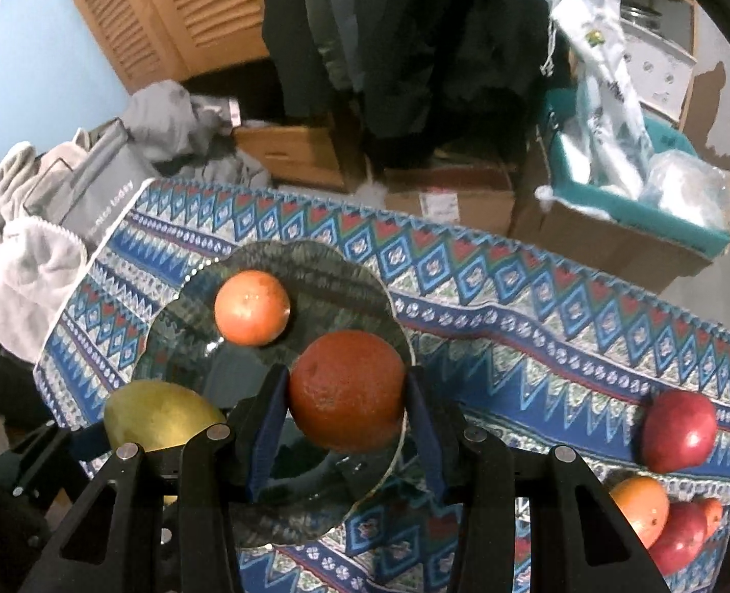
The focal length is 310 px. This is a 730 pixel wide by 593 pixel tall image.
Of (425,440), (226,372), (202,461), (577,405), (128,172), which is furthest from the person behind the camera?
(128,172)

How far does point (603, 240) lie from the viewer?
1.158ft

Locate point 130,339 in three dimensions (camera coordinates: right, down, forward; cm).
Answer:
(-28.0, 5.3, 29.9)

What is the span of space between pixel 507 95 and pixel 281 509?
1.935 feet

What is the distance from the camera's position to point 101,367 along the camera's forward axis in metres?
0.283

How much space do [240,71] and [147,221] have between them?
59.9cm

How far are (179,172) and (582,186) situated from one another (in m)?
0.830

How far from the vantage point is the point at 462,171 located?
24.45 inches

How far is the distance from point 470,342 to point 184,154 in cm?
75.7

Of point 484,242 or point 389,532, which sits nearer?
point 389,532

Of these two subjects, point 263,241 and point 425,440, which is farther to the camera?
point 263,241

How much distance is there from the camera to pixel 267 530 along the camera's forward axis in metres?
0.184

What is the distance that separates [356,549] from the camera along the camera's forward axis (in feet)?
0.536

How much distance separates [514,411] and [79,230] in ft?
2.024

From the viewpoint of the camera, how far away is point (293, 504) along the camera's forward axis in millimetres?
195

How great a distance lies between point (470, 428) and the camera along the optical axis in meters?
0.080

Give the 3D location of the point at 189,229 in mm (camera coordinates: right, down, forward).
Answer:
(-225, -87, 354)

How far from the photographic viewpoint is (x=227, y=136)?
75.3cm

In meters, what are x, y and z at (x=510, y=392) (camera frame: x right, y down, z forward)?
(0.096, 0.063, 0.185)

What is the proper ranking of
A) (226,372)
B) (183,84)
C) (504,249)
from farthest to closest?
(183,84) → (226,372) → (504,249)

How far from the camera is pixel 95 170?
34.1cm

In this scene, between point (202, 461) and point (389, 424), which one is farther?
point (389, 424)

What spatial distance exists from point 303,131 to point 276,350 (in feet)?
1.989
